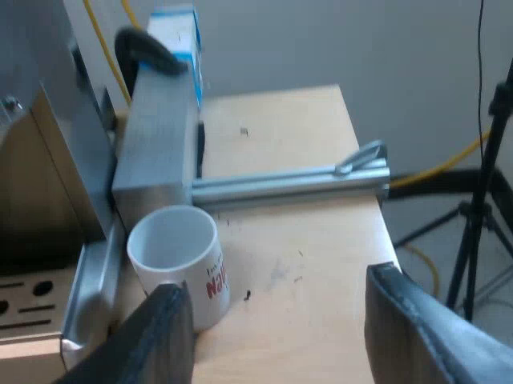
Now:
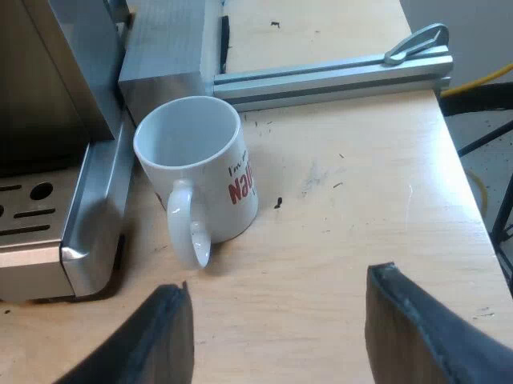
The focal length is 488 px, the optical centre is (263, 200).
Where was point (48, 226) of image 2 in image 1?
[49, 320]
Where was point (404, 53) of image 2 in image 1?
[351, 166]
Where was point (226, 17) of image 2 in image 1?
[202, 124]
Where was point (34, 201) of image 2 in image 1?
[36, 297]
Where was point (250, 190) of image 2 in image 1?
[223, 285]
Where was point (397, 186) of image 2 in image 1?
[347, 280]
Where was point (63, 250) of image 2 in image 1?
[63, 341]
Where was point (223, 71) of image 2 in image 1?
[199, 174]
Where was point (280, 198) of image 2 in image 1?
[248, 291]
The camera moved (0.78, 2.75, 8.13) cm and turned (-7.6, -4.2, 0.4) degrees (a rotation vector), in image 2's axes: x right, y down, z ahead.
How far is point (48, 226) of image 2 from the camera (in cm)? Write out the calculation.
In image 1: (49, 320)
Lens distortion: small
With the camera's turn undone = (49, 320) rotated by (7.6, 4.2, -0.4) degrees = (95, 252)
Parallax in x = 95 - 48 = 47 px
Pixels from centre = 95 - 263 = -168 px
Depth = (focal length × move right - pixels from centre × move ahead) / parallax = (488 × 0.78 - (-168) × 8.13) / 47 = (380.64 - (-1365.84)) / 47 = 1746.48 / 47 = 37.2 cm
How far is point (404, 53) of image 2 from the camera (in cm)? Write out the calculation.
In image 1: (351, 166)
Lens distortion: small
With the camera's turn undone = (351, 166) rotated by (7.6, 4.2, -0.4) degrees = (390, 98)
Parallax in y = 98 - 53 = 45 px
Pixels from centre = 98 - 200 = -102 px
Depth = (focal length × move down - pixels from centre × move ahead) / parallax = (488 × 2.75 - (-102) × 8.13) / 45 = (1342 - (-829.26)) / 45 = 2171.26 / 45 = 48.3 cm
